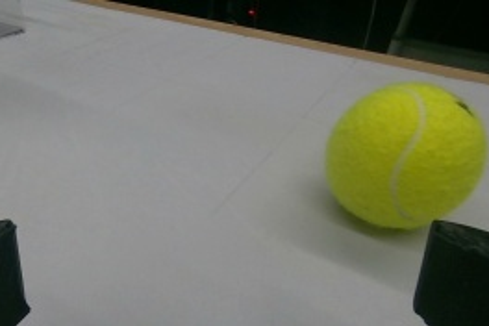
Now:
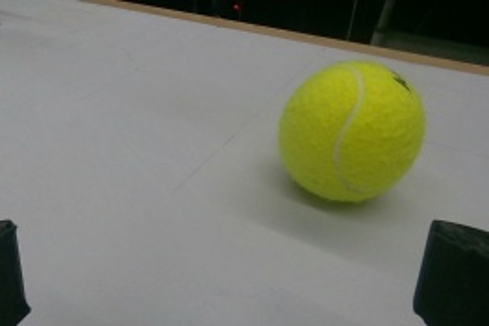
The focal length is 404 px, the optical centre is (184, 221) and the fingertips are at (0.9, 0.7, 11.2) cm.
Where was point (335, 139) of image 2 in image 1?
[393, 166]
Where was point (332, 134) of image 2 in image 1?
[390, 160]
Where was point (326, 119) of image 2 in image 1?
[384, 145]
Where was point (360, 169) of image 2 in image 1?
[417, 197]
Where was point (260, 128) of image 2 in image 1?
[297, 145]
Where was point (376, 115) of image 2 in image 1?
[440, 142]
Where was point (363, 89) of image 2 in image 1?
[425, 114]
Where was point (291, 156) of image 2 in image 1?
[342, 181]
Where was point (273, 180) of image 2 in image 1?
[317, 203]
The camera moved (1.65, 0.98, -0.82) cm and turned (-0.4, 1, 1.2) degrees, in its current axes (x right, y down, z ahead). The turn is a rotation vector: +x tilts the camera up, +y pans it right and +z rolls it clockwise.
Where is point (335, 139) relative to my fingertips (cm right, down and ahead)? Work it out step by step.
Same point in image 1: (393, 166)
Lens distortion: small
With the camera's turn undone = (393, 166) rotated by (0.4, -1, -1.2) degrees = (383, 159)
Shift in x = 383 - 335 = 48 px
Pixels from centre = 383 - 184 = 199 px
Depth = (focal length · move right - pixels from centre · move ahead) / shift = (404 · 1.65 - 199 · (-0.82)) / 48 = (666.6 - (-163.18)) / 48 = 829.78 / 48 = 17.3 cm
Right of the camera = (x - centre x) · depth / focal length = (335 - 184) · 17.3 / 404 = 6.5 cm
Down from the camera = (y - centre y) · depth / focal length = (139 - 221) · 17.3 / 404 = -3.5 cm
From the fingertips = (right, down, depth) - fingertips = (6.5, -3.5, 17.3) - (0.9, 0.7, 11.2) = (5.6, -4.2, 6.1) cm
Is that point where the fingertips would close? no
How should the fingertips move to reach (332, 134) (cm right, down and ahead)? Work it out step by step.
Same point in image 1: (390, 160)
Lens distortion: small
With the camera's turn undone = (390, 160) rotated by (0.4, -1, -1.2) degrees = (380, 153)
Shift in x = 380 - 332 = 48 px
Pixels from centre = 380 - 184 = 196 px
Depth = (focal length · move right - pixels from centre · move ahead) / shift = (404 · 1.65 - 196 · (-0.82)) / 48 = (666.6 - (-160.72)) / 48 = 827.32 / 48 = 17.2 cm
Right of the camera = (x - centre x) · depth / focal length = (332 - 184) · 17.2 / 404 = 6.3 cm
Down from the camera = (y - centre y) · depth / focal length = (134 - 221) · 17.2 / 404 = -3.7 cm
From the fingertips = (right, down, depth) - fingertips = (6.3, -3.7, 17.2) - (0.9, 0.7, 11.2) = (5.4, -4.4, 6.0) cm
Is that point where the fingertips would close? no
